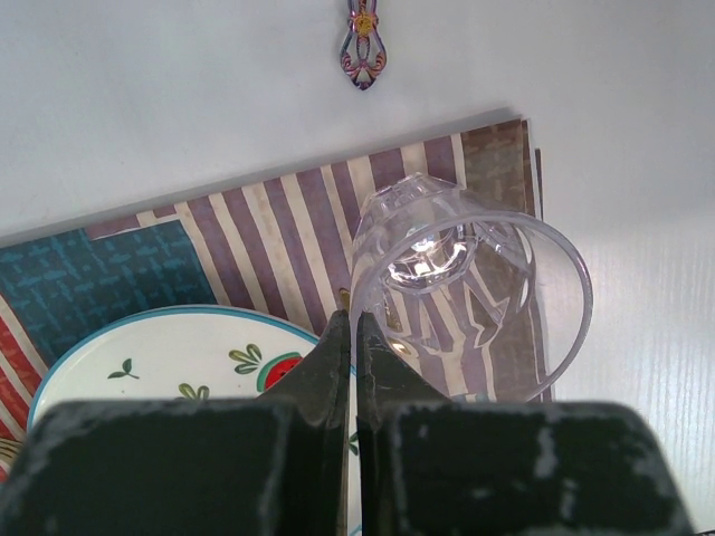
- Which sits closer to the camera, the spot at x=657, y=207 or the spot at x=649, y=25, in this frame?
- the spot at x=649, y=25
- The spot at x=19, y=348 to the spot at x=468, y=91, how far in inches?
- approx. 10.8 inches
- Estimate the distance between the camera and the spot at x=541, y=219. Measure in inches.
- approx. 9.0 inches
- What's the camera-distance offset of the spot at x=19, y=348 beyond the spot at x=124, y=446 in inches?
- approx. 8.1 inches
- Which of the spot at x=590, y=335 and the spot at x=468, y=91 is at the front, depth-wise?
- the spot at x=468, y=91
